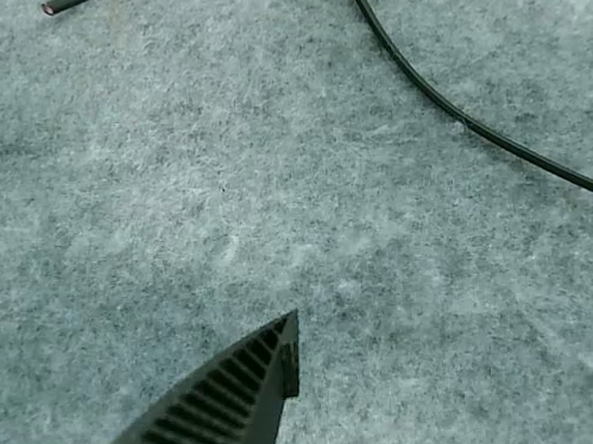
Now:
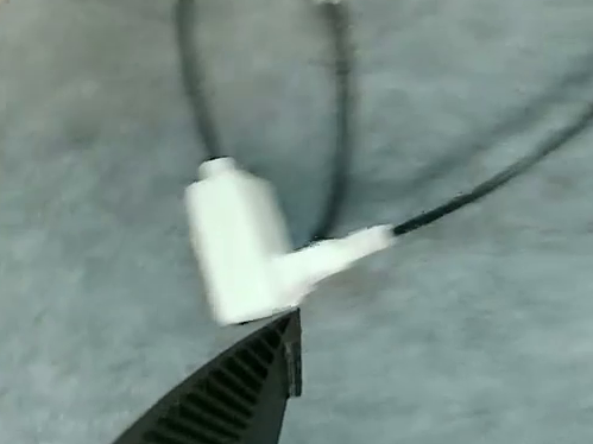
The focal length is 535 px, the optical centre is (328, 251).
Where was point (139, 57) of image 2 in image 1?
out of view
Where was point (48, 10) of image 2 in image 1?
out of view
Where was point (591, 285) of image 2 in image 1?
[11, 195]
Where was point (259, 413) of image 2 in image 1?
on the gripper
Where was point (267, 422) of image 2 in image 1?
on the gripper
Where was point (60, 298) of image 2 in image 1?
out of view
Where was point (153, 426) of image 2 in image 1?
on the gripper
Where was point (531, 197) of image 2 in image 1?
out of view
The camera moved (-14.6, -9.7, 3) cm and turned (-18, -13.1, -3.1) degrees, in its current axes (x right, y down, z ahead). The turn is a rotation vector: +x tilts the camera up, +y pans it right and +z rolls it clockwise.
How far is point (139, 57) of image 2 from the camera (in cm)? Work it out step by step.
Same point in image 1: out of view, so can't triangulate
Depth by eye ≈ 20.8 cm
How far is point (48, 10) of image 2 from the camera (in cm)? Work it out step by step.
Same point in image 1: out of view, so can't triangulate
Depth by eye ≈ 22.0 cm
